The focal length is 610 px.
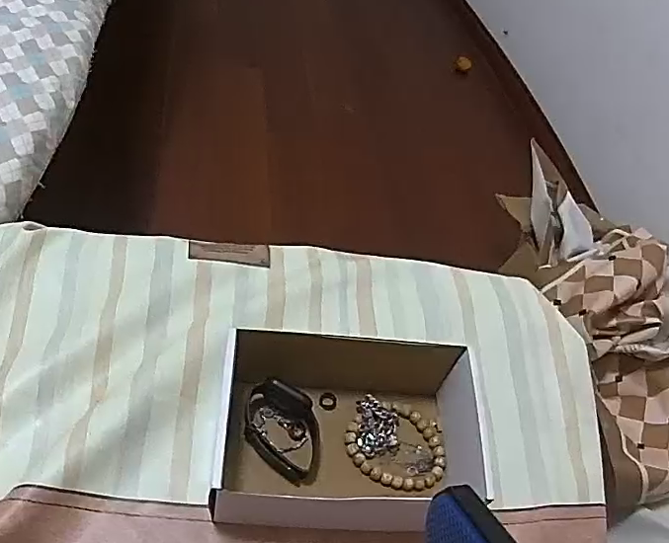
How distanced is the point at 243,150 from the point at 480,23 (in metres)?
1.067

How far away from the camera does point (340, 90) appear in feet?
5.204

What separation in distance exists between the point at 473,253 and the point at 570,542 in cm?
88.9

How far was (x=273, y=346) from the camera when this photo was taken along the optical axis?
0.428 m

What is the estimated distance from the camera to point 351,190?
1.322m

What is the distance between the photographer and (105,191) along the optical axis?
1.192 m

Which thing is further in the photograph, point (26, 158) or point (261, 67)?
point (261, 67)

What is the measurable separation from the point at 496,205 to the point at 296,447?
3.533 ft

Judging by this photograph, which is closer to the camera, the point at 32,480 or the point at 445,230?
the point at 32,480

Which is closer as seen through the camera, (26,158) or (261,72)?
(26,158)

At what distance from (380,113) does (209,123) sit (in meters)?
0.448

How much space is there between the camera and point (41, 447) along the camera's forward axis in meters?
0.384

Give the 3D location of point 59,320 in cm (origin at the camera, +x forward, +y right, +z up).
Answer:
(46.3, -22.6, -4.0)

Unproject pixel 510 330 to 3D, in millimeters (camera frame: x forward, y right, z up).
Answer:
(540, 164, -51)

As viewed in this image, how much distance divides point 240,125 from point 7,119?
0.826 meters

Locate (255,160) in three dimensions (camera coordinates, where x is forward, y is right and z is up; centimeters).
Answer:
(133.1, -17.0, 24.8)

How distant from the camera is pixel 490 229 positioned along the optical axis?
4.378 ft

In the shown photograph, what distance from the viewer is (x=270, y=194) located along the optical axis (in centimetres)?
126.6

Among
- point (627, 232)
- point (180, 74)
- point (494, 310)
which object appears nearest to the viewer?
point (494, 310)

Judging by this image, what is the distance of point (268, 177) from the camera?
130.5cm

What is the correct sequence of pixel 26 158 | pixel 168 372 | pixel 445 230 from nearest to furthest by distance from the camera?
pixel 168 372, pixel 26 158, pixel 445 230

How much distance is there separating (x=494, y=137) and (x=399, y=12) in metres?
0.717

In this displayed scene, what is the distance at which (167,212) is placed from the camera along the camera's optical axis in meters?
1.183
